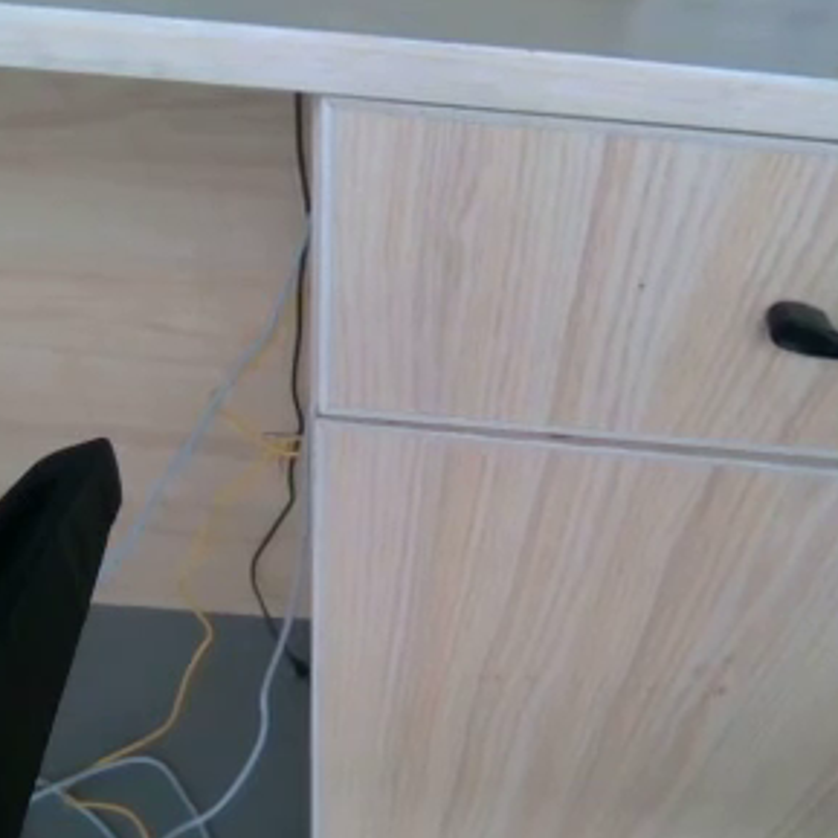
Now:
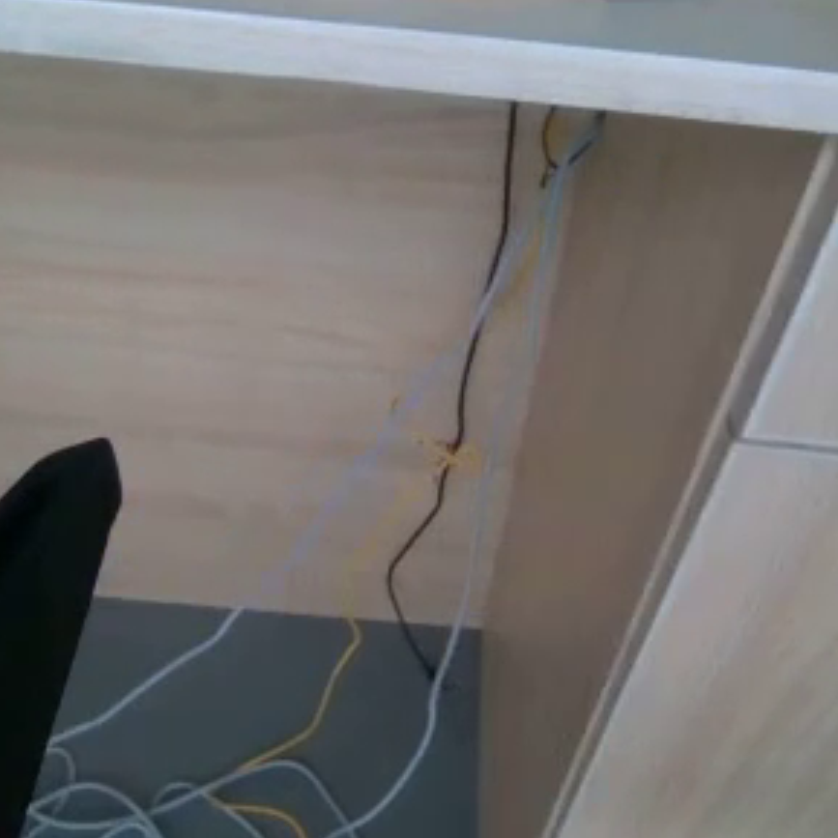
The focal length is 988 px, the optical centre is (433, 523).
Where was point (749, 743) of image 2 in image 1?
[464, 732]
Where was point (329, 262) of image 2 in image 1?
[145, 249]
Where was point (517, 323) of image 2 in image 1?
hidden
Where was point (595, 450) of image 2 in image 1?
hidden
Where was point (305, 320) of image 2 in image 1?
[131, 309]
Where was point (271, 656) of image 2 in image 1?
[136, 652]
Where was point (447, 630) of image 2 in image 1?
hidden
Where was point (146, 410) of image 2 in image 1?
out of view
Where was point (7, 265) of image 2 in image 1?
out of view
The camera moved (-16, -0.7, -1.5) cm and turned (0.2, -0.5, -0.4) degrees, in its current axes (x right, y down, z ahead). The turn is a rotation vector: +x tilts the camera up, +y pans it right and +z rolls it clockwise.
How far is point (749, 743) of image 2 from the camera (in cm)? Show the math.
Match in image 1: (464, 732)
Lens distortion: small
Corrected for the turn = (464, 732) rotated by (-0.2, 0.5, 0.4) degrees = (471, 736)
Parallax in x = 471 - 749 = -278 px
Pixels from centre = 471 - 433 = 38 px
Depth = (focal length · move right - pixels from centre · move ahead) / parallax = (988 · (-16) - 38 · (-1.5)) / (-278) = (-15808 - (-57)) / (-278) = -15751 / (-278) = 56.7 cm
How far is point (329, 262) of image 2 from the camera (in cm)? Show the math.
Match in image 1: (145, 249)
Lens distortion: small
Corrected for the turn = (145, 249) rotated by (-0.2, 0.5, 0.4) degrees = (157, 251)
Parallax in x = 157 - 329 = -172 px
Pixels from centre = 157 - 433 = -276 px
Depth = (focal length · move right - pixels from centre · move ahead) / parallax = (988 · (-16) - (-276) · (-1.5)) / (-172) = (-15808 - 414) / (-172) = -16222 / (-172) = 94.3 cm
